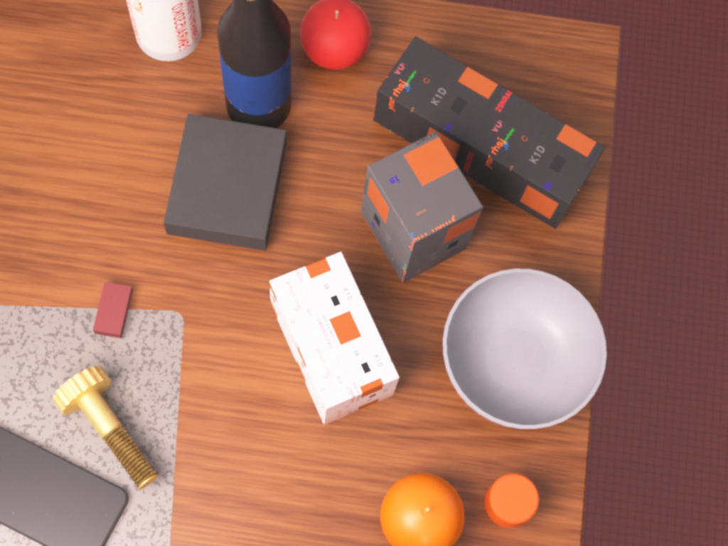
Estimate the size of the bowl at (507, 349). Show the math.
Actual size ≈ 13.7 cm
Opposite edges: (443, 349), (606, 349)
Size in pixels = 606 - 443 = 163 px
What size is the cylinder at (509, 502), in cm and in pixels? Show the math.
Actual size ≈ 4.5 cm
Opposite edges: (492, 520), (531, 481)
Size in pixels = sqrt((531 - 492)^2 + (520 - 481)^2) = 55 px
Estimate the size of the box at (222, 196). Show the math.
Actual size ≈ 11.0 cm
Opposite edges: (214, 241), (236, 121)
Size in pixels = sqrt((236 - 214)^2 + (241 - 121)^2) = 122 px
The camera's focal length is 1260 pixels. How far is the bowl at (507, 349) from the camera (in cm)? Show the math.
Distance = focal length * actual size / size in pixels = 1260 * 13.7 / 163 = 105.9 cm
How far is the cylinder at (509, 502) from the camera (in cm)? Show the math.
Distance = focal length * actual size / size in pixels = 1260 * 4.5 / 55 = 103.1 cm
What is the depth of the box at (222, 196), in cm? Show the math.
Distance = focal length * actual size / size in pixels = 1260 * 11.0 / 122 = 113.6 cm
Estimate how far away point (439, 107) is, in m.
1.10
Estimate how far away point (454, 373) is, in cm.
106.7
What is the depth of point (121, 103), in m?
1.15
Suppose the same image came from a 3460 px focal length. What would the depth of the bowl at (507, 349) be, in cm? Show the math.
Distance = focal length * actual size / size in pixels = 3460 * 13.7 / 163 = 290.8 cm
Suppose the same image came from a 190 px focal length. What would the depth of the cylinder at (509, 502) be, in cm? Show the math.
Distance = focal length * actual size / size in pixels = 190 * 4.5 / 55 = 15.5 cm
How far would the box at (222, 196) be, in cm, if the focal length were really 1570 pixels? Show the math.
Distance = focal length * actual size / size in pixels = 1570 * 11.0 / 122 = 141.6 cm
